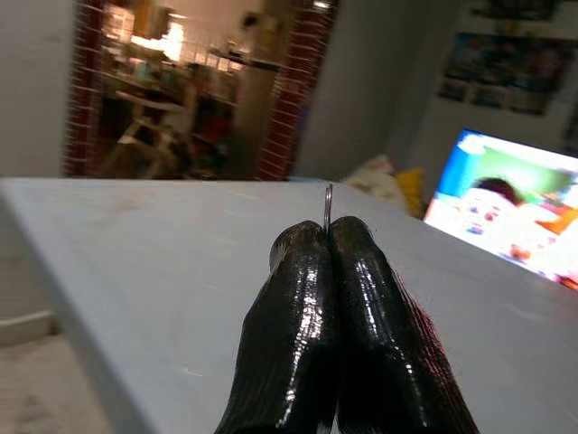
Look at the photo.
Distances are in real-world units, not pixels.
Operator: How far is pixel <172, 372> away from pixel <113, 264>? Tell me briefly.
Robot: distance from pixel <172, 372> to pixel <113, 264> is roughly 5.6 inches
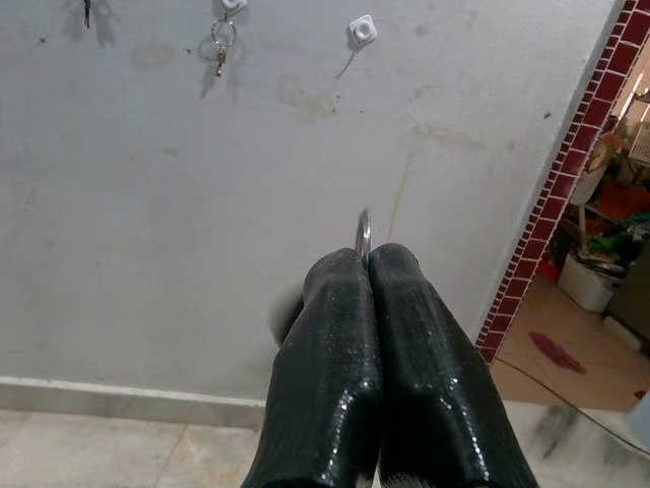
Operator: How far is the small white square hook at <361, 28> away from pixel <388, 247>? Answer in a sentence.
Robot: distance from the small white square hook at <361, 28> to pixel <388, 247> is roughly 30.2 inches
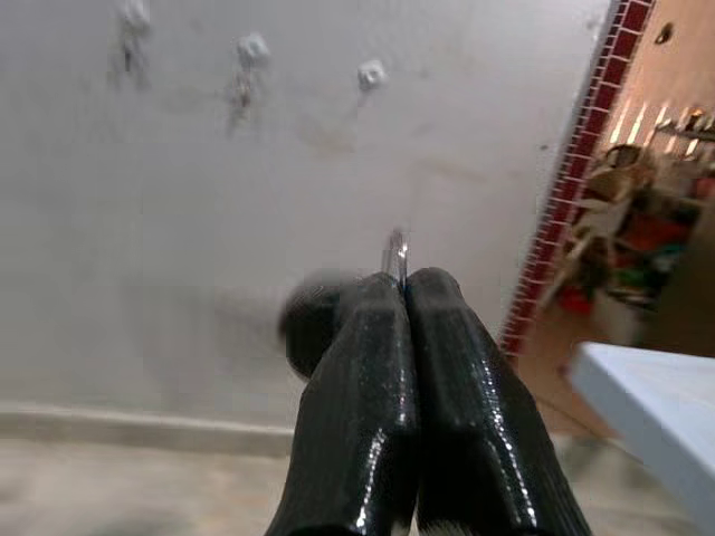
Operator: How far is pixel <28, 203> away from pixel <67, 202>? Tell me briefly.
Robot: distance from pixel <28, 203> to pixel <67, 202> is roughly 2.9 inches
